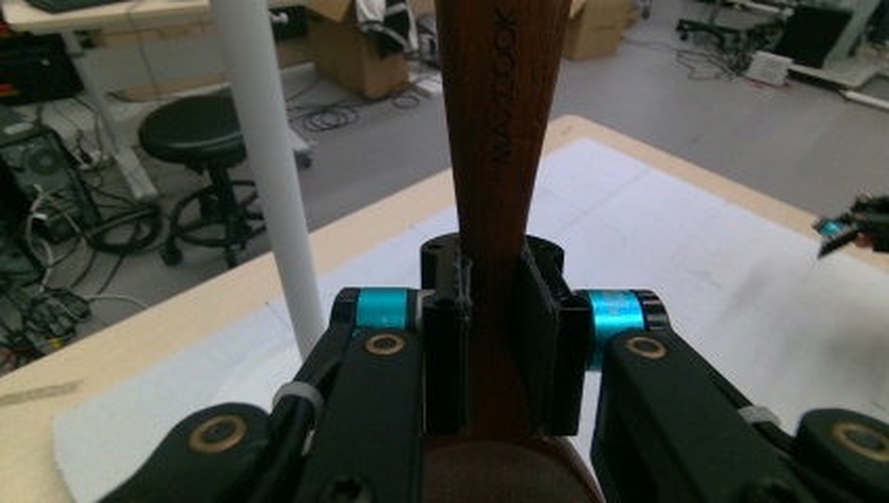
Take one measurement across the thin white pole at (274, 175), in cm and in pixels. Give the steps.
True size ≈ 1.8 cm
Edge pixels: (255, 180), (296, 170)
Apparent size = √((296 - 255)² + (180 - 170)²) = 42 px
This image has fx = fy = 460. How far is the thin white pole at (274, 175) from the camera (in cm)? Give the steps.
Distance from the camera = focal length × true size / apparent size = 460 × 1.8 / 42 = 19.7 cm
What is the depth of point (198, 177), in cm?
168.1
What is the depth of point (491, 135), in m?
0.08
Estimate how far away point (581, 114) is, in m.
2.39
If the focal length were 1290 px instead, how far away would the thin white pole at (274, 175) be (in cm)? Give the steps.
Distance from the camera = focal length × true size / apparent size = 1290 × 1.8 / 42 = 55.3 cm
